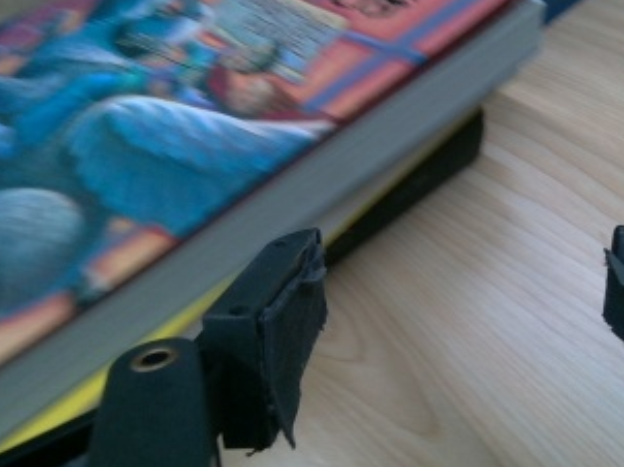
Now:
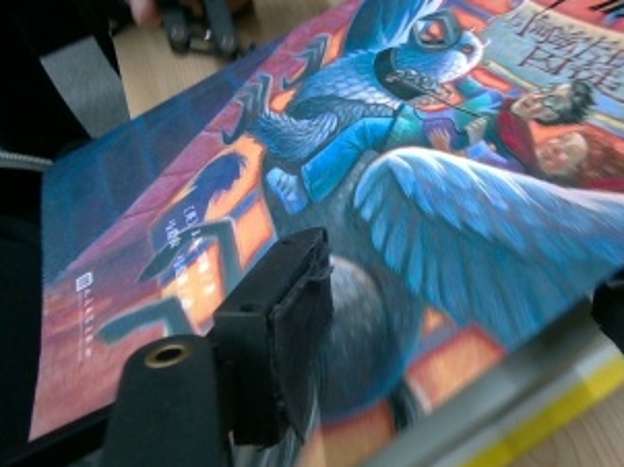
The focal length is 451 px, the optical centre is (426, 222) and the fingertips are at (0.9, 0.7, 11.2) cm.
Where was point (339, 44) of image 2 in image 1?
[82, 18]
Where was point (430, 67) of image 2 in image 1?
[161, 31]
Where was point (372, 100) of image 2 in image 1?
[101, 60]
